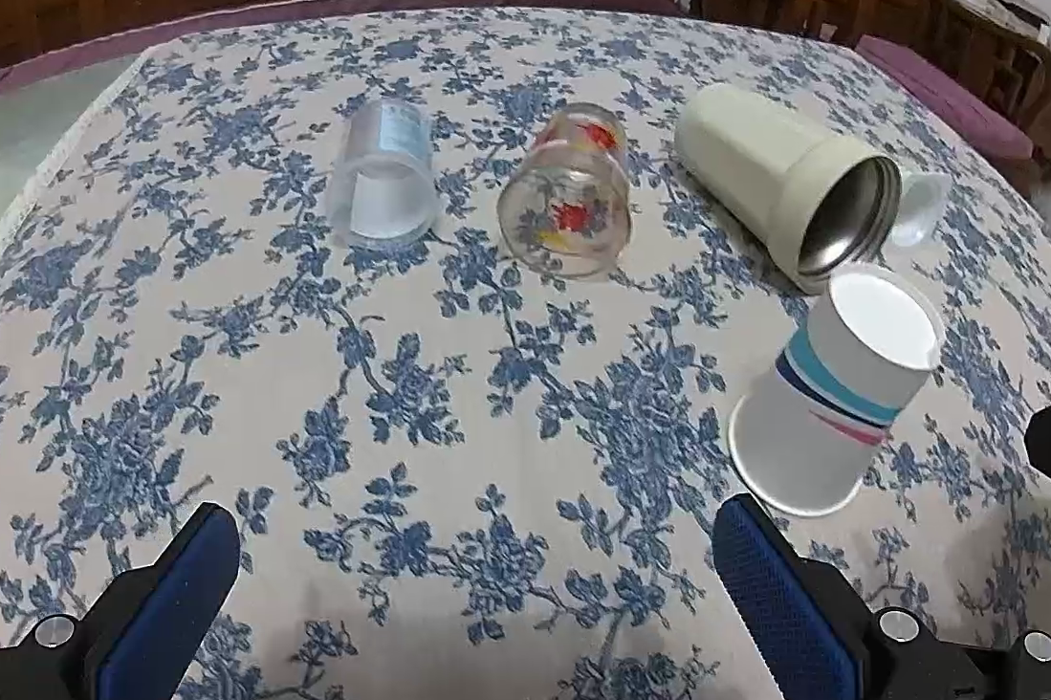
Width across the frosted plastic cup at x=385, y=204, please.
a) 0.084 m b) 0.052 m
b)
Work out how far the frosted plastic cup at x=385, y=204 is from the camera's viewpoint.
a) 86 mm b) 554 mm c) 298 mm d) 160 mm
c)
